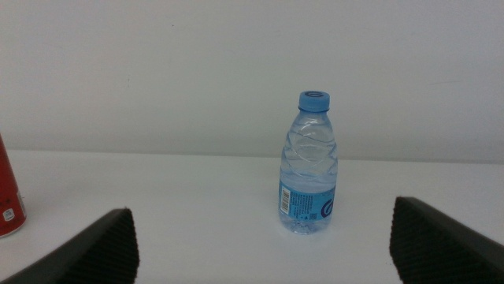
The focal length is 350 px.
If the robot finishes with the red soda can @ (x=12, y=212) and moves on to the bottle @ (x=309, y=168), is its sideways motion in the image to the right or left?
Answer:
right
If the red soda can @ (x=12, y=212) were knocked straight sideways toward the farther of the photo's left and right edges, which edge would it head for, left or right?
Answer:
right
If the gripper moved sideways into the bottle @ (x=309, y=168), which side of the gripper, left or right, would lead into the contact, as the camera sees it?
Answer:
right
